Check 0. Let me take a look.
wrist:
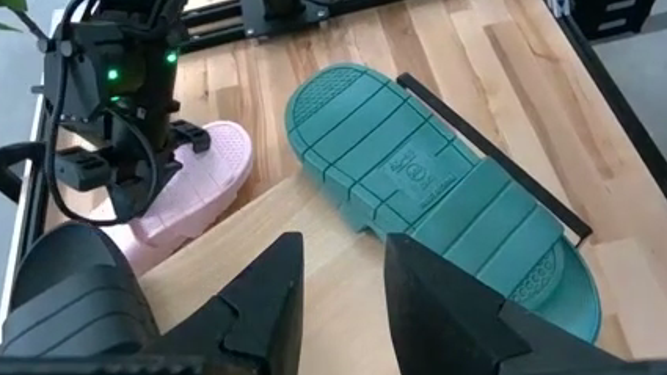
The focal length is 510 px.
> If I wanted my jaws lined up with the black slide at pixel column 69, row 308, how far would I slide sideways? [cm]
left 16.7
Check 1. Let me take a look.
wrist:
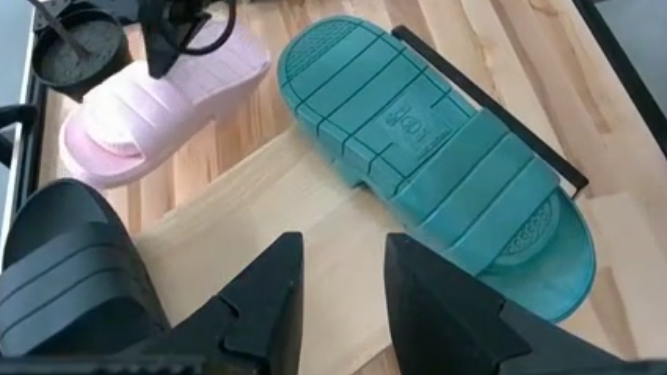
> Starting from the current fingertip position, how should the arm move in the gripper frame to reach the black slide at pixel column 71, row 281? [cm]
left 16.1 / down 12.2 / forward 18.4
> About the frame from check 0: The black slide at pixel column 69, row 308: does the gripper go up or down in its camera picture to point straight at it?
down
